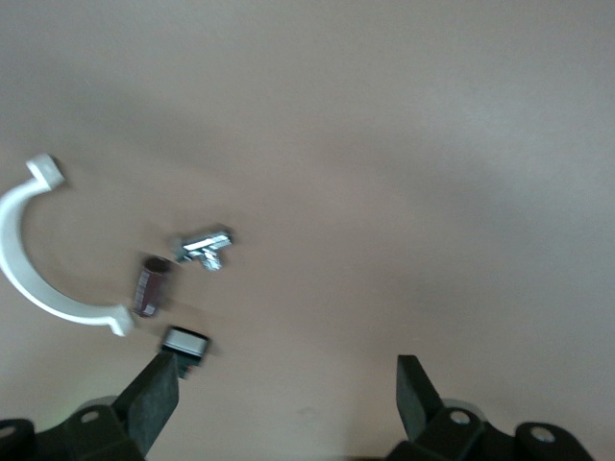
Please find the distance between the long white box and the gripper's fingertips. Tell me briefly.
I don't see the long white box anywhere in the frame.

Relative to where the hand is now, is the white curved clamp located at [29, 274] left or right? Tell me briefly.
The white curved clamp located at [29, 274]? left.

